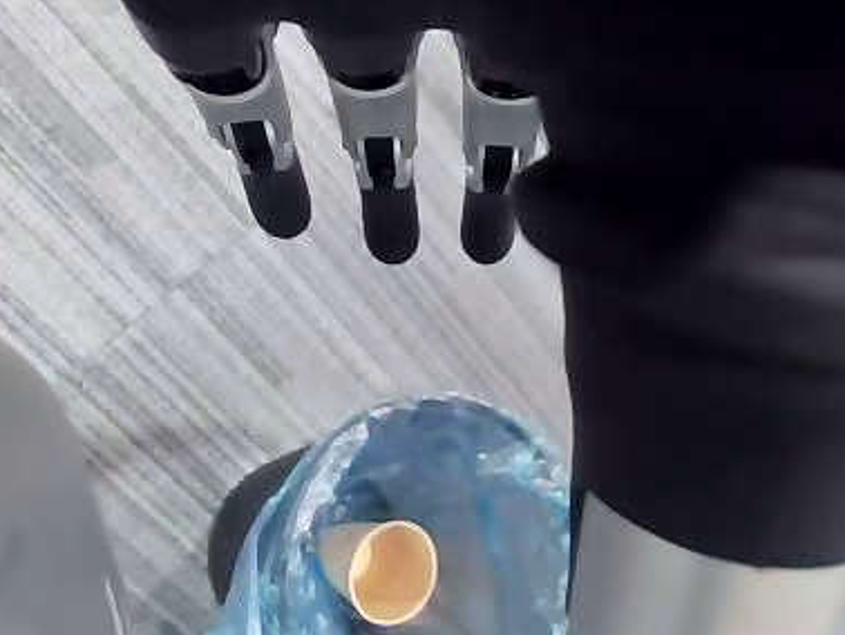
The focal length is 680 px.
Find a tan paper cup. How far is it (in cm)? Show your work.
Pixel: (383, 566)
Opposite edges: (377, 524), (377, 624)
Size in pixels = 624 - 524 = 100 px
Real size ≈ 7.7 cm
Depth = focal length × real size / size in pixels = 680 × 7.7 / 100 = 52.4 cm
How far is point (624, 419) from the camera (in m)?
0.07
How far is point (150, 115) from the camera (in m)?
0.57
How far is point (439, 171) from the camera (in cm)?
73.5
